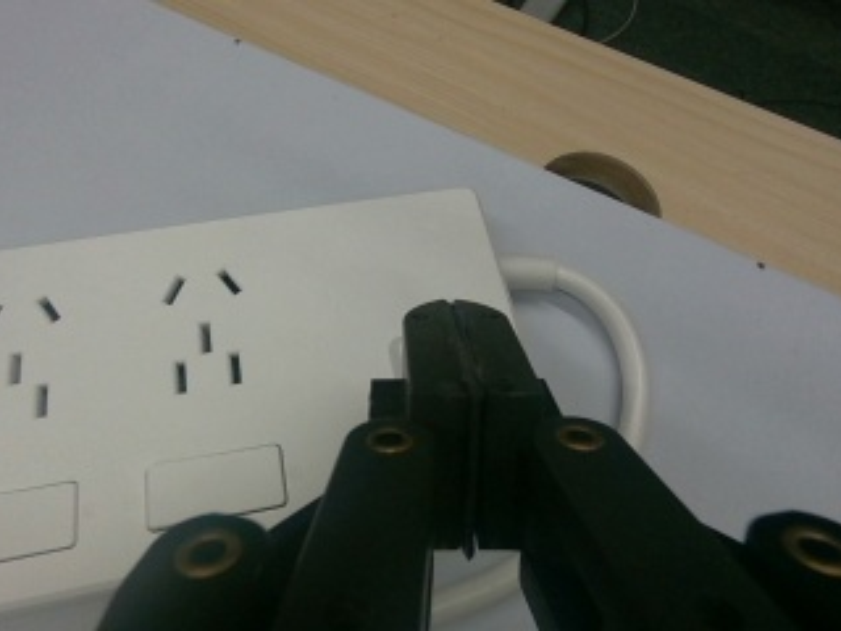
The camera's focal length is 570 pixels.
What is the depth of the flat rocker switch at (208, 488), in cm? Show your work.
Physical size ≈ 3.0 cm
Edge pixels: (145, 498), (285, 476)
Apparent size = √((285 - 145)² + (498 - 476)²) = 142 px
Depth = focal length · physical size / apparent size = 570 · 3.0 / 142 = 12.0 cm
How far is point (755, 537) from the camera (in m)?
0.061
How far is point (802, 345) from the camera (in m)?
0.174
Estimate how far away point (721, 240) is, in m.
0.219
